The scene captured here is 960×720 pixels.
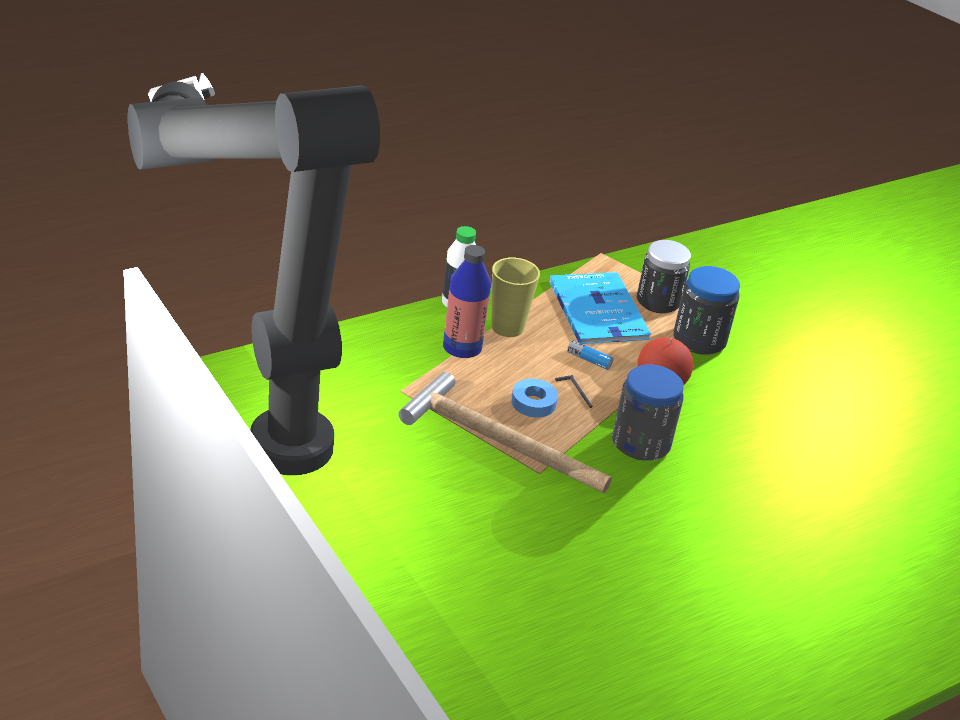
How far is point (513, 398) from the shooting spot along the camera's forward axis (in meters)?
2.133

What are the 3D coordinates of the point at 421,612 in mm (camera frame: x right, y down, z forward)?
(-72, 311, 1803)

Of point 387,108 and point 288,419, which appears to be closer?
point 288,419

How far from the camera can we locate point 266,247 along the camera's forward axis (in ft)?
11.727

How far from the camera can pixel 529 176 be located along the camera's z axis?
13.084 ft

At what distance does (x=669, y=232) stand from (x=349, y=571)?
2.186 metres

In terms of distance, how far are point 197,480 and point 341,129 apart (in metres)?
0.582

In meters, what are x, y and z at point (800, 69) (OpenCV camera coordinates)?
(1.035, -0.938, 4.722)

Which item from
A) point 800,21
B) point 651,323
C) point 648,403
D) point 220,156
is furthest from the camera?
point 800,21

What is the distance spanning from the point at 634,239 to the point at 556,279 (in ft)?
4.707

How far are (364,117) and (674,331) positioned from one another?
853mm

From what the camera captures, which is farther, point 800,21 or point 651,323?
point 800,21

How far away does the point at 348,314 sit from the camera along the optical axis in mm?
3394

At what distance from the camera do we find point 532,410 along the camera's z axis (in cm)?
211.7

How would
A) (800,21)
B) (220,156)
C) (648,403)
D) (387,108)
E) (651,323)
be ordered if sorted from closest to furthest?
(220,156)
(648,403)
(651,323)
(387,108)
(800,21)

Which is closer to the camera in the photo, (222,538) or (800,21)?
(222,538)

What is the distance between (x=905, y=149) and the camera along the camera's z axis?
4.361 m

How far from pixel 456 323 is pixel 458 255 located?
132 mm

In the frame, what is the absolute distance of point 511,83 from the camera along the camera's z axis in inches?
173.85

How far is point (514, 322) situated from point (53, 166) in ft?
6.380

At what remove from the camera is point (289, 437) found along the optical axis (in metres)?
1.956

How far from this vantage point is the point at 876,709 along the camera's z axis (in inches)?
69.34

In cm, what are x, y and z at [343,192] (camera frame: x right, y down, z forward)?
(-15.8, -19.3, 168.8)
